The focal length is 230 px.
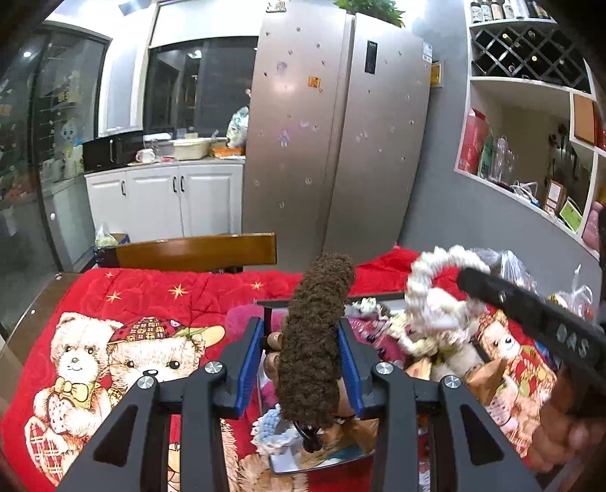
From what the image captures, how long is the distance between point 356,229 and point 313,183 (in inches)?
13.88

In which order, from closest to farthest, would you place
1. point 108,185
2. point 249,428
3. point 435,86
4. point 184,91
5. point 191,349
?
1. point 249,428
2. point 191,349
3. point 435,86
4. point 108,185
5. point 184,91

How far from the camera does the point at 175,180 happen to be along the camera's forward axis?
1339 mm

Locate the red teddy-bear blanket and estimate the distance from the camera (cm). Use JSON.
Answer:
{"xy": [152, 299], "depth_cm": 31.4}

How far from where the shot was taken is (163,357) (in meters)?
0.236

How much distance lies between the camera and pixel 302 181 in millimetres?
1078

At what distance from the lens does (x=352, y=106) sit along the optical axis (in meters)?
0.888

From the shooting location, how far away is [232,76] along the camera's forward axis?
1363 mm

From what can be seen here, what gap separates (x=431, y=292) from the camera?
29.9 centimetres

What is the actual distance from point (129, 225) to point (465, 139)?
2200 millimetres

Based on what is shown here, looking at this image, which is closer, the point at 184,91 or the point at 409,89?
the point at 409,89

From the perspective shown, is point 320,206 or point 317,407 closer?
point 317,407

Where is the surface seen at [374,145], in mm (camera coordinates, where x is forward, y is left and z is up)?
(999, -376, 571)

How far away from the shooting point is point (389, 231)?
1.267 meters

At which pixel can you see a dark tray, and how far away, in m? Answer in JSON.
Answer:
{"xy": [383, 296], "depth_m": 0.339}

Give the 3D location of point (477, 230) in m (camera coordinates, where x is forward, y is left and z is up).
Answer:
(0.775, -0.769, 0.132)

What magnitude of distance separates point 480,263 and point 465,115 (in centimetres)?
111.4

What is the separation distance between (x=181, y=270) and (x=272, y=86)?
2.846 feet

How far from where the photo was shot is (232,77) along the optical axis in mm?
1367
